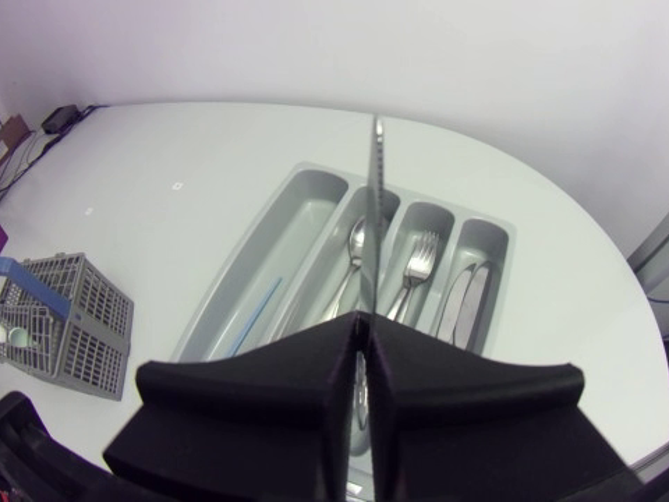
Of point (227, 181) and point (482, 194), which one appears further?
point (227, 181)

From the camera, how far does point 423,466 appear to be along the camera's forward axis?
0.102 feet

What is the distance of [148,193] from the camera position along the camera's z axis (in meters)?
0.50

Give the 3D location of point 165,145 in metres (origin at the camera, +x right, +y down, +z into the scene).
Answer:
(-0.368, -0.218, 0.584)

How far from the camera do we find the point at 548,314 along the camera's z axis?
1.014ft

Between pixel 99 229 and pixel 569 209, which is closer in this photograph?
pixel 569 209

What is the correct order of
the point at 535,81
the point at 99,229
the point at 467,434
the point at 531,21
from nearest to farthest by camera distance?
the point at 467,434 → the point at 531,21 → the point at 535,81 → the point at 99,229

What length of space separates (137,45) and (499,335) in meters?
0.99

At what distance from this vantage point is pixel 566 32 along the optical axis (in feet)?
0.95

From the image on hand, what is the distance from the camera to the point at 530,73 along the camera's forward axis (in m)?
0.38

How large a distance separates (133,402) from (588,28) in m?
0.81

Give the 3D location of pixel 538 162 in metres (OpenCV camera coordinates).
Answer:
(0.393, -0.170, 0.505)

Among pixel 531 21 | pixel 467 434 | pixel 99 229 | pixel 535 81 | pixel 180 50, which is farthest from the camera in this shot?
pixel 180 50

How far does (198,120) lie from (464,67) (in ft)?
1.82

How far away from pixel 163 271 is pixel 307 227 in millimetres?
217

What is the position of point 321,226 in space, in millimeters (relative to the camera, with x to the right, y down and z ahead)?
(-17, -32, 414)

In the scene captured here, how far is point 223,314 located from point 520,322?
33.8 cm

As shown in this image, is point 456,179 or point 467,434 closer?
point 467,434

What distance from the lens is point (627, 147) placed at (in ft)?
1.22

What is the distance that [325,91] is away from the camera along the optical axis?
1.866ft

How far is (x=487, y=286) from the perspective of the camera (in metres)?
0.33

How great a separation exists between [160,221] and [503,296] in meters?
0.49

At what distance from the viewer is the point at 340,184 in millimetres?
391
